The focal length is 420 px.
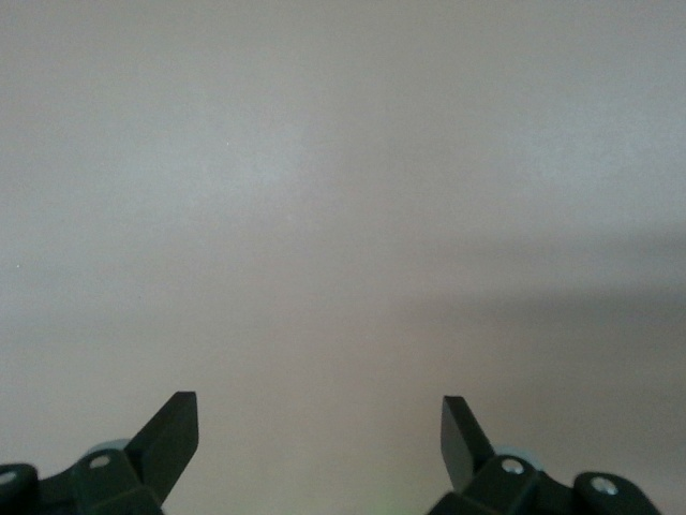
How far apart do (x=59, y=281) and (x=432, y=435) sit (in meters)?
0.628

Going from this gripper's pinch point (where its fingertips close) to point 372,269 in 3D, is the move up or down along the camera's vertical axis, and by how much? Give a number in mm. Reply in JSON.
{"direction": "up", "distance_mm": 51}

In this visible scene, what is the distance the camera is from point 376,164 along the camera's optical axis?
59.0 centimetres

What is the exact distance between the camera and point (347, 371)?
0.636 metres

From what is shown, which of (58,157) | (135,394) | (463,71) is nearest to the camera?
(463,71)

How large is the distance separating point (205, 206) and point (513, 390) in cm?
53.7

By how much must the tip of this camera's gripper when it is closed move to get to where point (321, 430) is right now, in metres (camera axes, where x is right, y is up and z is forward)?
(-0.030, -0.203, 0.488)

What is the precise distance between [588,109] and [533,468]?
59.9cm

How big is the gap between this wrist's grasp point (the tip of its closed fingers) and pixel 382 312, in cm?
46.0

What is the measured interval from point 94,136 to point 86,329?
29.8 cm

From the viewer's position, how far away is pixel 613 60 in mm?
553

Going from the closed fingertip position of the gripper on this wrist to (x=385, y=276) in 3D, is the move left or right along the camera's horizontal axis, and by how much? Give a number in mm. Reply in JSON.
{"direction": "right", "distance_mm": 68}

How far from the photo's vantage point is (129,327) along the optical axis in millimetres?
646

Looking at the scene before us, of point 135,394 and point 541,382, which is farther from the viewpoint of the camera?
point 135,394

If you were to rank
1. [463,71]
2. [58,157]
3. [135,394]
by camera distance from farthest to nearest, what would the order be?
[135,394]
[58,157]
[463,71]

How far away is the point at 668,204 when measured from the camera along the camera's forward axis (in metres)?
0.575

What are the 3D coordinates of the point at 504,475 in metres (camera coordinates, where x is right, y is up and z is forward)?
(0.039, -0.053, 0.102)

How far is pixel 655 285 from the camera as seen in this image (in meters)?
0.591

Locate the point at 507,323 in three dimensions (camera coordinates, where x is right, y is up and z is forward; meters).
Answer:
(0.238, -0.090, 0.611)

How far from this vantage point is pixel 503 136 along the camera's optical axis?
0.575 metres

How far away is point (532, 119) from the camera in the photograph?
0.569 m

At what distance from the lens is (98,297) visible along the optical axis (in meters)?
0.642

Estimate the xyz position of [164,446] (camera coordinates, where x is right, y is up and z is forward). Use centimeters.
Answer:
(-5.4, -5.5, 12.3)

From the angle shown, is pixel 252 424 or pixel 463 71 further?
pixel 252 424

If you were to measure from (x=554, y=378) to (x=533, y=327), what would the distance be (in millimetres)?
86

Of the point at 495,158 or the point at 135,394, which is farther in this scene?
the point at 135,394

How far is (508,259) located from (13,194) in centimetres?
74.7
